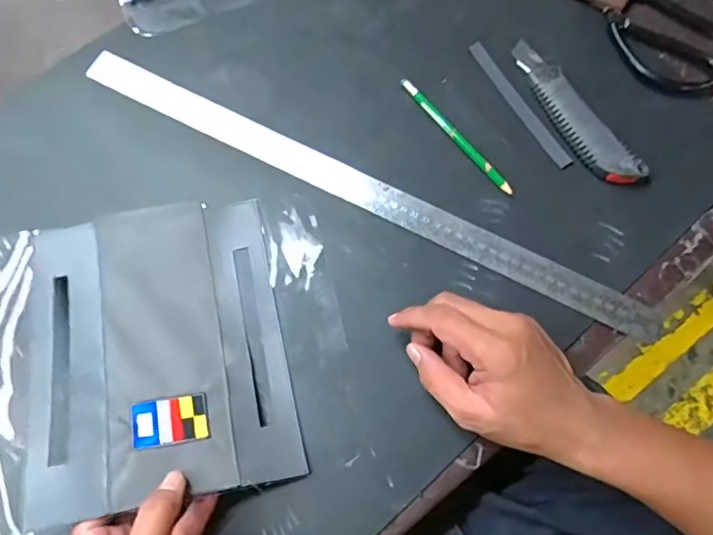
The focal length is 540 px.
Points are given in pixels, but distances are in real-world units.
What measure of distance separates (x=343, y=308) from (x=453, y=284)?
9.0cm

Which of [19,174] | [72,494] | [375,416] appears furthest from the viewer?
[19,174]

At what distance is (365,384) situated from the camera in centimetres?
40.5

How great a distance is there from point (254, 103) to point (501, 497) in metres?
0.393

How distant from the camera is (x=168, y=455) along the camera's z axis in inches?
14.04

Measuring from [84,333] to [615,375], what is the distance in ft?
3.680

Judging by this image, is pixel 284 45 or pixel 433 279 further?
pixel 284 45

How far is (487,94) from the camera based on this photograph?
0.479 meters

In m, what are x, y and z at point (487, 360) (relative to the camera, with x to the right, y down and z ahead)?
(0.083, 0.058, 0.338)

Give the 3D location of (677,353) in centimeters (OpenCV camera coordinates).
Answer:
(71.6, 19.3, 119.8)

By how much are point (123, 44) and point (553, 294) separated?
438 millimetres

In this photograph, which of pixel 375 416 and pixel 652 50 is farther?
pixel 652 50

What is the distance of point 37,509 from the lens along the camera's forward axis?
32.6 centimetres

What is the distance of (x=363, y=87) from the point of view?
471 millimetres

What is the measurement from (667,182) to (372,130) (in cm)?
25.2

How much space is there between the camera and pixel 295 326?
0.416 metres

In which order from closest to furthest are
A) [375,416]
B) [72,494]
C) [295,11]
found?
[72,494] → [375,416] → [295,11]

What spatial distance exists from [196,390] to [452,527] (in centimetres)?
23.2

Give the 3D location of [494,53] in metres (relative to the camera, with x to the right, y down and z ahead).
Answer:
(0.126, -0.195, 0.490)

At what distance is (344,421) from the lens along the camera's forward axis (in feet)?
1.302

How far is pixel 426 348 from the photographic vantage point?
38.5 centimetres

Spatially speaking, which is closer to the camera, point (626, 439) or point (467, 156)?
point (626, 439)

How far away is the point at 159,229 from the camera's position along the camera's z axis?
43.1 cm
